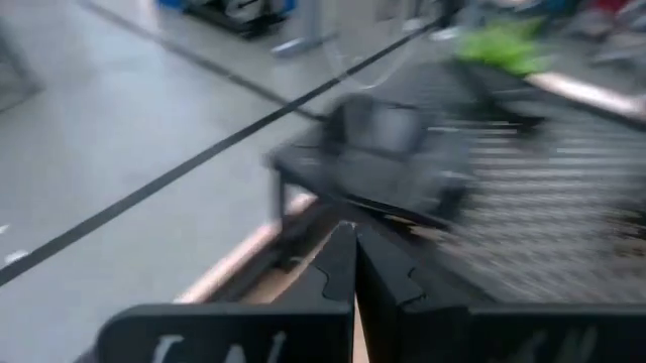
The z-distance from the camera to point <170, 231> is 1.28 m.
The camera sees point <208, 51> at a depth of 2.42 m.
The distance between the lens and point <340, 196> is 0.18 m.
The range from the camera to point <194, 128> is 1.76 m.
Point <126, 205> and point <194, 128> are 0.57 m apart.
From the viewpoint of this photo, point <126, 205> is 1.36 m away.
